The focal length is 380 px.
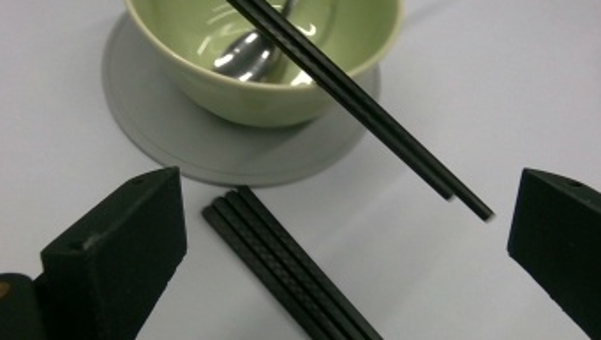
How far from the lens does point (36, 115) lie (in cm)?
19.7

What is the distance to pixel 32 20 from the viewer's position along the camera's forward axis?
222mm

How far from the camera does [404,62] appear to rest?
24.8 cm

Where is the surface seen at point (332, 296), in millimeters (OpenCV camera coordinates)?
(15, 58, 175)

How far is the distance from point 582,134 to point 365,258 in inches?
6.89

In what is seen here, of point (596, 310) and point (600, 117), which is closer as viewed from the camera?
point (596, 310)

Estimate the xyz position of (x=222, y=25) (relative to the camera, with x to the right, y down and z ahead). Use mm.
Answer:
(-45, -84, 220)

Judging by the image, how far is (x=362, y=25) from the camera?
0.654 feet

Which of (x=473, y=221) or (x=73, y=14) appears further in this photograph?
(x=73, y=14)

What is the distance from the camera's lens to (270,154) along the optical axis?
201mm

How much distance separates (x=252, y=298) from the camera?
6.86 inches

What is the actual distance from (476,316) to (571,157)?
12.6 centimetres

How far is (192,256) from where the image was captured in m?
0.178

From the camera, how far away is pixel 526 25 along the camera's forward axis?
28.2cm

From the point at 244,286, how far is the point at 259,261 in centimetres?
1.3

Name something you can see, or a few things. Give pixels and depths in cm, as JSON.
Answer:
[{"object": "flat chopsticks", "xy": [296, 280], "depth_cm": 17.8}, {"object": "grey coaster", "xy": [159, 138], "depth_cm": 19.6}]

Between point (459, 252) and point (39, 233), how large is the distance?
0.659ft

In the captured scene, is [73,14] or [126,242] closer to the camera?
[126,242]
